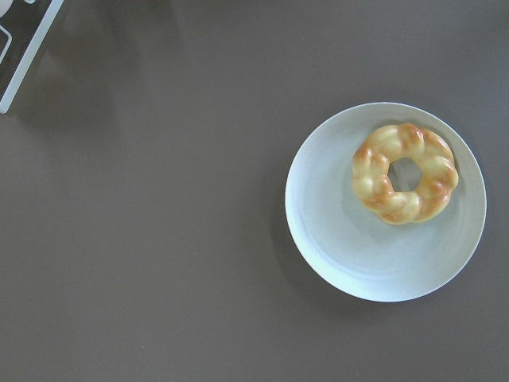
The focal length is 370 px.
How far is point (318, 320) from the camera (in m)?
0.39
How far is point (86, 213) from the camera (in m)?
0.41
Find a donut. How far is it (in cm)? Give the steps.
Pixel: (393, 142)
Endpoints: (364, 142), (446, 206)
Span in the image = sqrt((446 - 364)**2 + (206 - 142)**2) = 104 px
Physical span ~ 10.1 cm
Depth = focal length * physical span / span in the image = 370 * 10.1 / 104 = 35.9 cm
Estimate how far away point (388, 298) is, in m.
0.37
